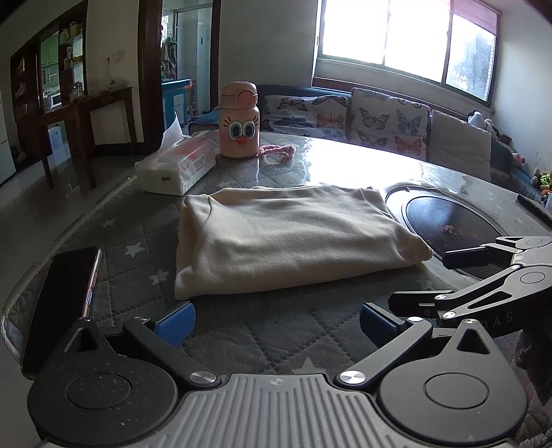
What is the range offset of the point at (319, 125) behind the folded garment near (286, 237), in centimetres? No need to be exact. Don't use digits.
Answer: one hundred thirty-six centimetres
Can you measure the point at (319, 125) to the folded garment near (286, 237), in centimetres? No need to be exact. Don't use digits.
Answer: one hundred sixty centimetres
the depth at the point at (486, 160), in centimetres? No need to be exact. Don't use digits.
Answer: one hundred forty-seven centimetres
